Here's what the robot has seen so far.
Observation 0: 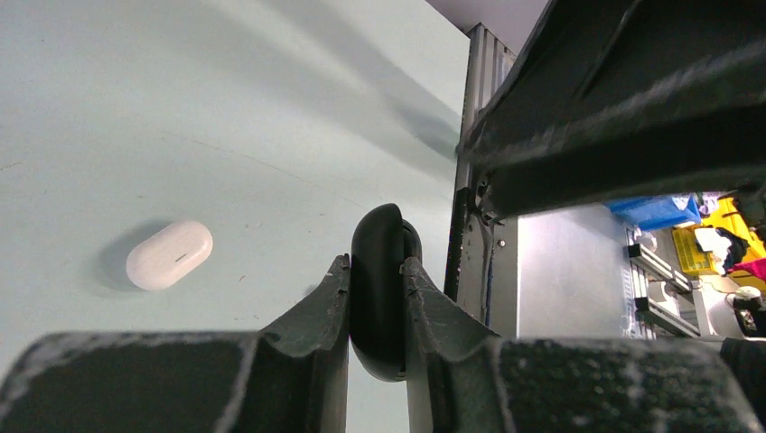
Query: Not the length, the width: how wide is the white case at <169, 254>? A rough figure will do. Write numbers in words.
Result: four centimetres
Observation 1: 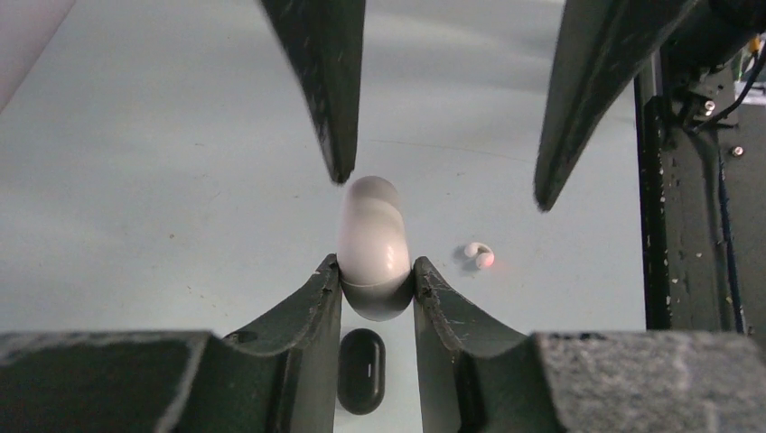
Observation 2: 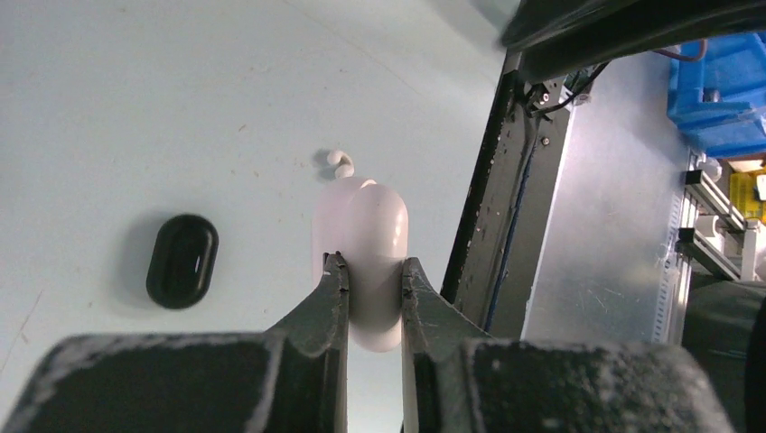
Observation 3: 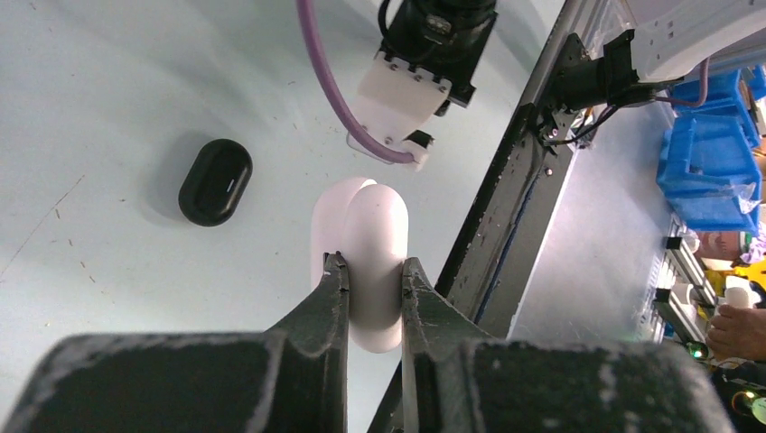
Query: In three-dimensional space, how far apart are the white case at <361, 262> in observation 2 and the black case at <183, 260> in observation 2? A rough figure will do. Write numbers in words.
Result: eighteen centimetres
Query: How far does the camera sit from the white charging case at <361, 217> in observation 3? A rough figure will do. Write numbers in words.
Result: thirteen centimetres
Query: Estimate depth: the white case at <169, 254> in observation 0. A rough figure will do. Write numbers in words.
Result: thirty centimetres
